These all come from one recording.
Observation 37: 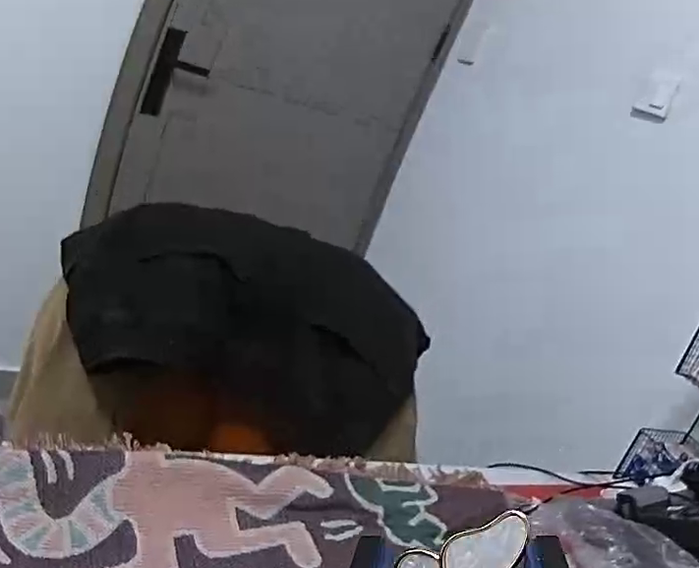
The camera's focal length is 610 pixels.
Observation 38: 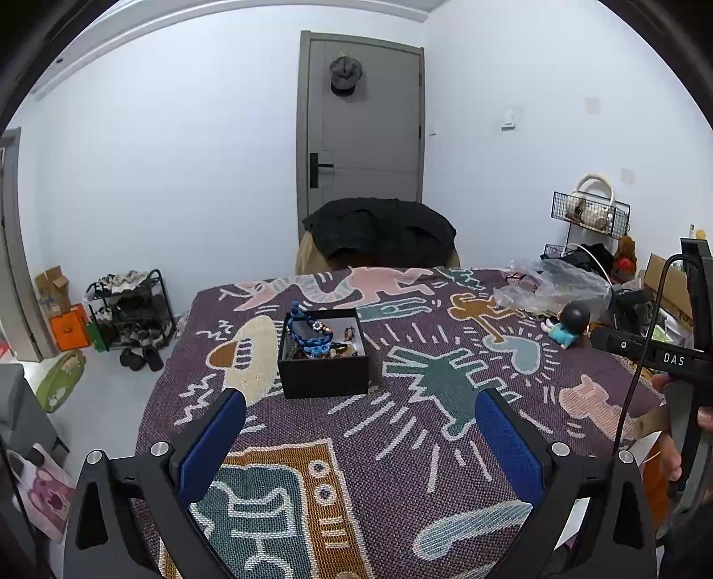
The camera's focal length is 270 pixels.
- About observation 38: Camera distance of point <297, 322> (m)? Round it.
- ~0.4m.
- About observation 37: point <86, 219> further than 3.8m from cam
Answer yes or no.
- No.
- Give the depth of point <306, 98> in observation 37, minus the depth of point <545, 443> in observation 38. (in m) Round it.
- 1.6m.
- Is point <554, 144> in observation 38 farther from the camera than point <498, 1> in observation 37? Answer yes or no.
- No.
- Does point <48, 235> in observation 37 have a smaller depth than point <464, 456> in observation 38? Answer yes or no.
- No.
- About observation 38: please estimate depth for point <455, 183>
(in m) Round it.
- ~1.5m.
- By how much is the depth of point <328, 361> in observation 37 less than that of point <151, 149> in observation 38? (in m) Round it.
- 0.4m.
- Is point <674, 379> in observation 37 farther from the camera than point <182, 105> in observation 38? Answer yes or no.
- No.
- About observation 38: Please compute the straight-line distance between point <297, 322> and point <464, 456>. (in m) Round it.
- ~0.3m.
